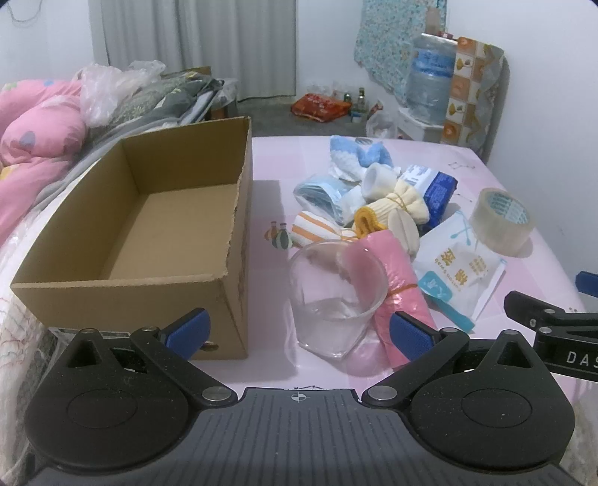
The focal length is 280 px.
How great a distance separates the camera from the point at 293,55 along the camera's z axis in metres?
2.266

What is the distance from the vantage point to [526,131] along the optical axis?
0.687m

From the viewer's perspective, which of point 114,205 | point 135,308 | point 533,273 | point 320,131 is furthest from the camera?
point 320,131

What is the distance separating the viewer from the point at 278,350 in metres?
0.239

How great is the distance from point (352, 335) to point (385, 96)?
2.103 m

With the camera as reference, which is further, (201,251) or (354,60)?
(354,60)

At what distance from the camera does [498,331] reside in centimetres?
23.7

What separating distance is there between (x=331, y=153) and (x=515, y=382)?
1.176 ft

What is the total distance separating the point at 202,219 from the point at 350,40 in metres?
2.520

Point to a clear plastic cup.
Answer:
(336, 295)

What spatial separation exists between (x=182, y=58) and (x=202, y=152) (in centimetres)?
270.0

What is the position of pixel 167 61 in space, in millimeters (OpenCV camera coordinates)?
(-1348, -1872, 2157)

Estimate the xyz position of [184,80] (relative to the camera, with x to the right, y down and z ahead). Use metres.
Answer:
(-0.434, -0.618, 0.852)

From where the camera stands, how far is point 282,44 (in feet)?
7.133

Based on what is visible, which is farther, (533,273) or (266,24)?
(266,24)

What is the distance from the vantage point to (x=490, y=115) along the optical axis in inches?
31.66

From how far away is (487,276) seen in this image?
0.272 metres

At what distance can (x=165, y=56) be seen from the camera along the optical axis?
2114 mm
